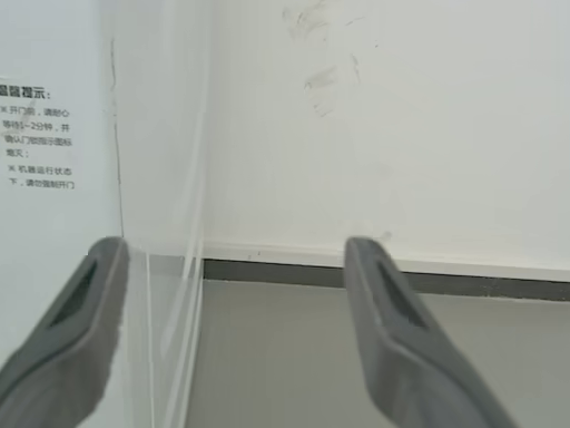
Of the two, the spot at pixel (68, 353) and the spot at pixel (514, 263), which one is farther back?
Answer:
spot at pixel (514, 263)
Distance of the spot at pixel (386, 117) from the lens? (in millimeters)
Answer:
875
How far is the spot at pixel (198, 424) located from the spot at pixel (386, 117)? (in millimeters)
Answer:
530
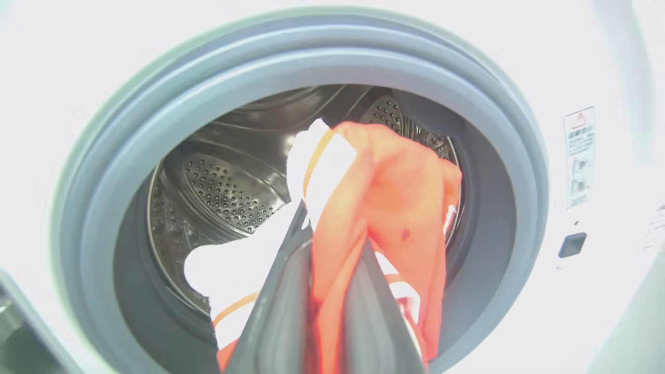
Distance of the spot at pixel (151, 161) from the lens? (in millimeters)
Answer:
138
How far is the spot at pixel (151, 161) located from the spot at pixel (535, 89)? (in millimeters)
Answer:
226
